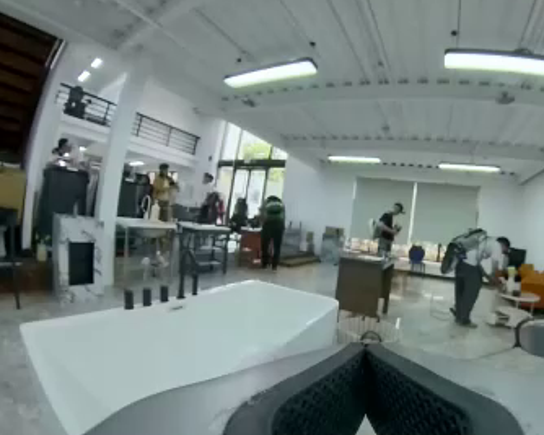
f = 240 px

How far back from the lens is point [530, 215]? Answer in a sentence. The camera's distance to point [530, 215] comes out to 10.9 ft.
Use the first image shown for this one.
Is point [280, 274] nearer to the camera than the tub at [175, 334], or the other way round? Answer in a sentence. When the tub at [175, 334] and point [280, 274] are compared by distance to the camera, the closer is the tub at [175, 334].
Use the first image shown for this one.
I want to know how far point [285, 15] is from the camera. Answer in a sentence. Looking through the camera, point [285, 15] is about 6.5 ft away.
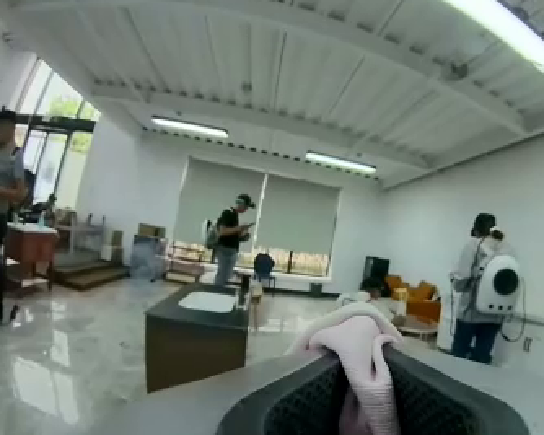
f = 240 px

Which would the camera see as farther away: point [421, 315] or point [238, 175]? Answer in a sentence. Comparing point [238, 175] and point [421, 315], the more distant object is point [238, 175].
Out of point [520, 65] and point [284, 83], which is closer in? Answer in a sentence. Point [520, 65] and point [284, 83] differ in depth, and the closer of them is point [520, 65].
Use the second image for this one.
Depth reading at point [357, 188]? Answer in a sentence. The camera's distance to point [357, 188] comes out to 15.7 ft.
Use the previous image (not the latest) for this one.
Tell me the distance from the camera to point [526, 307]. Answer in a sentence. The z-distance from the camera to point [526, 307] is 7.3 ft.
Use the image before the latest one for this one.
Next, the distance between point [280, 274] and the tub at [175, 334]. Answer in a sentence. Point [280, 274] and the tub at [175, 334] are 11.5 ft apart.
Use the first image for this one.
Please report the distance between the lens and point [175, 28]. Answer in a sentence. The camera's distance to point [175, 28] comes out to 8.1 ft.
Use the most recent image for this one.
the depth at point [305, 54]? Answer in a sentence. Looking through the camera, point [305, 54] is about 7.1 ft away.
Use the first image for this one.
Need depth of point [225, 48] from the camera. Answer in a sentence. The z-distance from the camera to point [225, 48] is 8.9 ft.
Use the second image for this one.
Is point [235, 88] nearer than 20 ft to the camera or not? Yes
